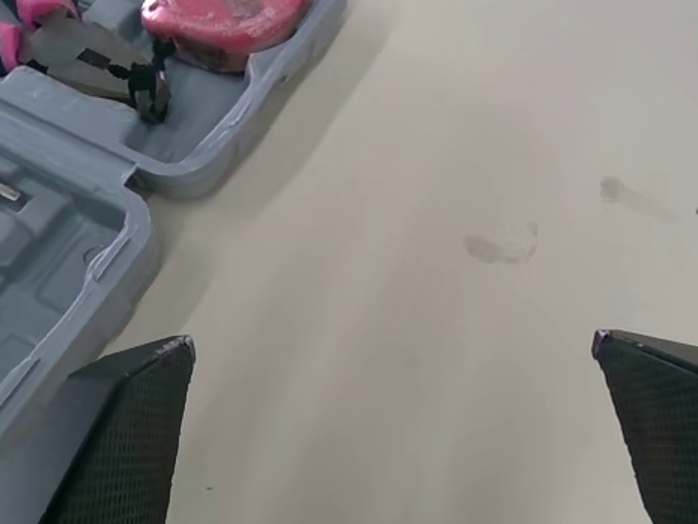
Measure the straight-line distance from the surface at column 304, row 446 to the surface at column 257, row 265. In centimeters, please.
~6.1 cm.
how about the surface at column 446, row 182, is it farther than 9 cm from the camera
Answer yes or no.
Yes.
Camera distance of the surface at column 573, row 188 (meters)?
~0.215 m.
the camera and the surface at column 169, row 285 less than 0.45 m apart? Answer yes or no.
Yes.
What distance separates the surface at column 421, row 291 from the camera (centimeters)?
~19.5 cm.
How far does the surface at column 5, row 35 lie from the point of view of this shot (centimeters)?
~21.5 cm.
